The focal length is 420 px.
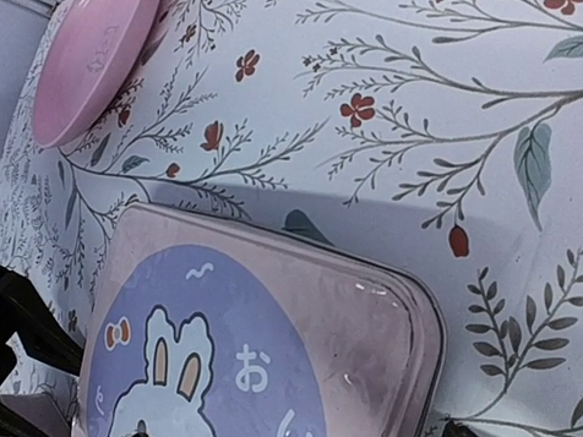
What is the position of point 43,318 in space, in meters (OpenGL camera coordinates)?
(-0.151, -0.059, -0.218)

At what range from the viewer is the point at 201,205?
0.651 ft

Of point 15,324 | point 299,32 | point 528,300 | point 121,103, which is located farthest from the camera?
point 121,103

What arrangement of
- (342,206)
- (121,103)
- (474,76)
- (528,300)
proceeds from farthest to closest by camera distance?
(121,103) → (342,206) → (474,76) → (528,300)

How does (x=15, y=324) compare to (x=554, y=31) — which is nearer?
(x=554, y=31)

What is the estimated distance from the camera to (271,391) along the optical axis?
4.95 inches

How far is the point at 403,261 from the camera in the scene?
0.436ft

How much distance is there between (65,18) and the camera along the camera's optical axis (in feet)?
1.154

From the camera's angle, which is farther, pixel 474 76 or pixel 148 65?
pixel 148 65

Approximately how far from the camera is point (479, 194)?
0.122 meters

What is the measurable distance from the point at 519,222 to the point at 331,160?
0.240ft

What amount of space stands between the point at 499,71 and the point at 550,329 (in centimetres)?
8.4

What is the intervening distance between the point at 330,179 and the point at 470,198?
0.054 meters

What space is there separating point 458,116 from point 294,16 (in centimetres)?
10.0

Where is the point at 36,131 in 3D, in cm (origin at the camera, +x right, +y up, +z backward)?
(-23.0, 8.1, -32.4)

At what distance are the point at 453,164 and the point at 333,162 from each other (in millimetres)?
47

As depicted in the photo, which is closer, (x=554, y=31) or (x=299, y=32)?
(x=554, y=31)

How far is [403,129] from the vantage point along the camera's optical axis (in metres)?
0.142

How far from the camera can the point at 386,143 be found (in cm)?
14.5

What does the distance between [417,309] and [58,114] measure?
0.365 metres

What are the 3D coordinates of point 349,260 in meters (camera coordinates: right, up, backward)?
(0.018, -0.013, -0.125)

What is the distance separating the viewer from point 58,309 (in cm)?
28.5

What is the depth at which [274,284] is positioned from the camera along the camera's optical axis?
134 millimetres
